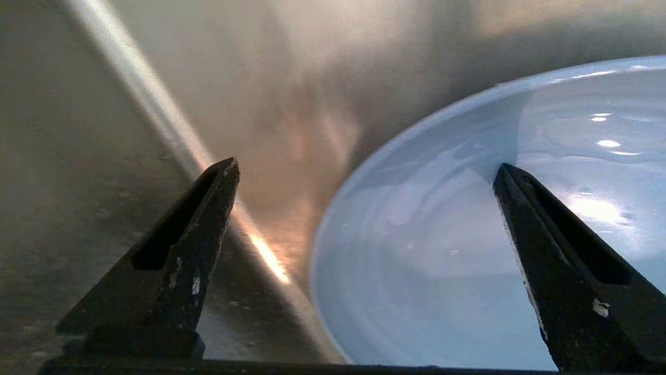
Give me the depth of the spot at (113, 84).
I'd say 12.0 cm.

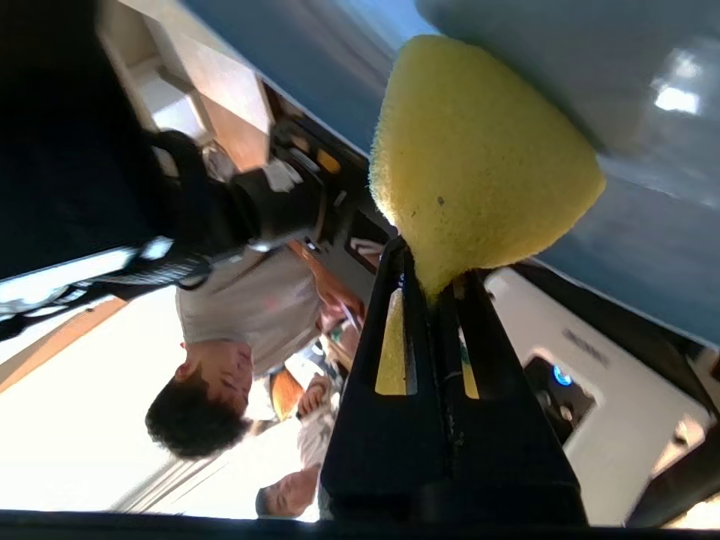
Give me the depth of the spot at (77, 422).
I'd say 308.2 cm.

